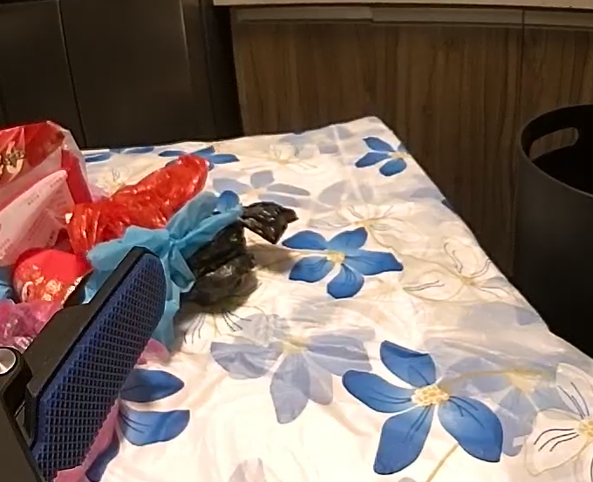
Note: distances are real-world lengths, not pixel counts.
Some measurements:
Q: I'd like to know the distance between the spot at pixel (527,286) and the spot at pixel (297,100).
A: Looks like 30.6 inches.
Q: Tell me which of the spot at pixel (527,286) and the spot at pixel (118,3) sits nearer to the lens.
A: The spot at pixel (527,286) is nearer the lens.
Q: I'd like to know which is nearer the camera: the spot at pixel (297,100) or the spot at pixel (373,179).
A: the spot at pixel (373,179)
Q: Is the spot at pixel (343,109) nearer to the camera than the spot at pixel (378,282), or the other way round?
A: The spot at pixel (378,282) is nearer the lens.
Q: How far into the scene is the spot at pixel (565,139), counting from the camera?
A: That's 20.1 inches.
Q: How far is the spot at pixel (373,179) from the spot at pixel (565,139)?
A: Best guess: 8.5 inches.
